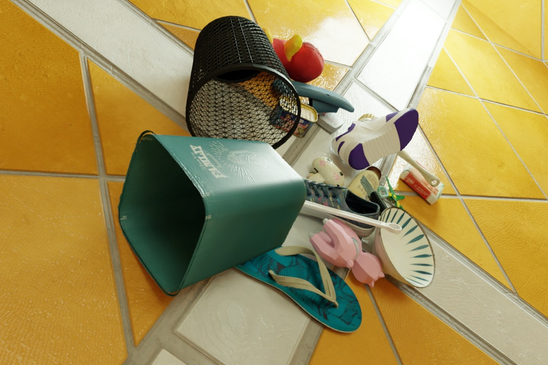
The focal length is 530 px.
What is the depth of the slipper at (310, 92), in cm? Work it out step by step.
Opposite edges: (273, 86), (354, 109)
Actual size parallel to the image plane ≈ 20.9 cm
Size in pixels = √((354 - 273)² + (109 - 86)²) = 84 px
Depth = focal length · actual size / size in pixels = 530 · 20.9 / 84 = 131.9 cm
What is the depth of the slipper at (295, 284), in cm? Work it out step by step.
Opposite edges: (255, 257), (360, 325)
Actual size parallel to the image plane ≈ 22.2 cm
Size in pixels = √((360 - 255)² + (325 - 257)²) = 125 px
Depth = focal length · actual size / size in pixels = 530 · 22.2 / 125 = 94.1 cm
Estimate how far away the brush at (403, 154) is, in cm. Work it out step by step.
Opposite edges: (362, 114), (439, 184)
Actual size parallel to the image plane ≈ 26.3 cm
Size in pixels = √((439 - 362)² + (184 - 114)²) = 104 px
Depth = focal length · actual size / size in pixels = 530 · 26.3 / 104 = 134.0 cm
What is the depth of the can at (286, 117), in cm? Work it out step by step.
Opposite edges: (273, 124), (309, 100)
Actual size parallel to the image plane ≈ 10.0 cm
Size in pixels = √((309 - 273)² + (124 - 100)²) = 43 px
Depth = focal length · actual size / size in pixels = 530 · 10.0 / 43 = 123.3 cm
